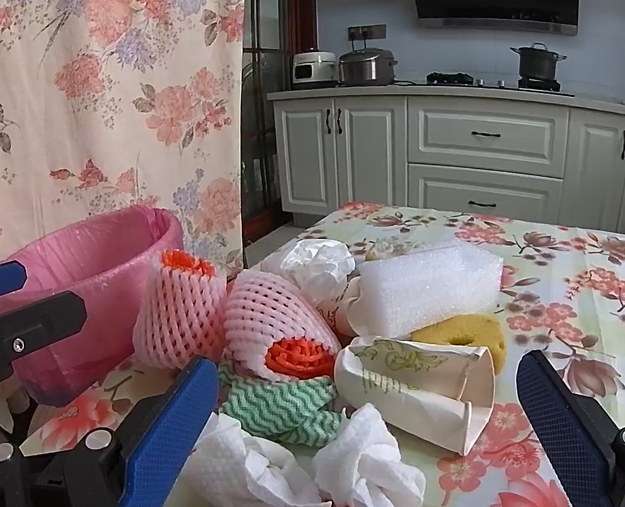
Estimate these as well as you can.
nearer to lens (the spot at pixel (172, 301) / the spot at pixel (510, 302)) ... the spot at pixel (172, 301)
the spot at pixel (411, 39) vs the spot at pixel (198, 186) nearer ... the spot at pixel (198, 186)
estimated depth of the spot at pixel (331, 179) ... 200.5 centimetres
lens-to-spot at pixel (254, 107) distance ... 222.5 centimetres
